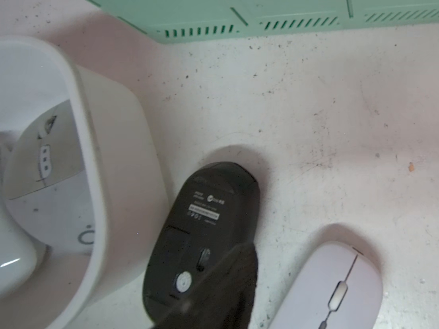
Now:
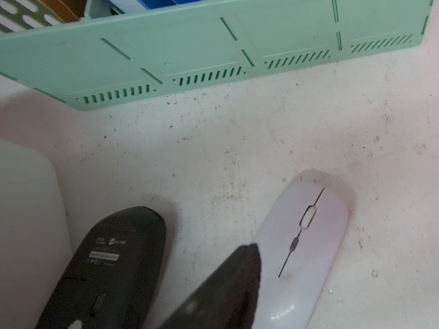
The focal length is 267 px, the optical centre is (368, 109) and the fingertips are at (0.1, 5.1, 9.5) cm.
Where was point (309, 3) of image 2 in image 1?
out of view
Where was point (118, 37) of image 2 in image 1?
out of view
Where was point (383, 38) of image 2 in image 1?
out of view
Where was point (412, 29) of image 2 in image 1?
out of view
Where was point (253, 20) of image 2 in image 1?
out of view
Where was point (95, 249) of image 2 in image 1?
[194, 203]
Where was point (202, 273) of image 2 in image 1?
[292, 237]
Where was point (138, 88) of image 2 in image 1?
[221, 27]
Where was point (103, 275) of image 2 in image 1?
[205, 231]
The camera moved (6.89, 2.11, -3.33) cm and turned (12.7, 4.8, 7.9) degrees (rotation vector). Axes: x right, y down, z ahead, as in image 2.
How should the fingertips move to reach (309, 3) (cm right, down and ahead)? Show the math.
In image 1: out of view, so can't triangulate
Estimated depth ≈ 19.8 cm
Right of the camera ≈ -4.4 cm
Down from the camera ≈ -7.4 cm
From the fingertips = (right, down, depth) − fingertips = (-4.4, -7.4, 19.8) − (0.1, 5.1, 9.5) = (-4.5, -12.5, 10.3) cm
If I closed now, would that point be between the fingertips? no
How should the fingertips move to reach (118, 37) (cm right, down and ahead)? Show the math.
In image 1: out of view, so can't triangulate
Estimated depth ≈ 18.7 cm
Right of the camera ≈ -17.6 cm
Down from the camera ≈ -4.7 cm
From the fingertips = (right, down, depth) − fingertips = (-17.6, -4.7, 18.7) − (0.1, 5.1, 9.5) = (-17.7, -9.8, 9.2) cm
If I closed now, would that point be between the fingertips? no
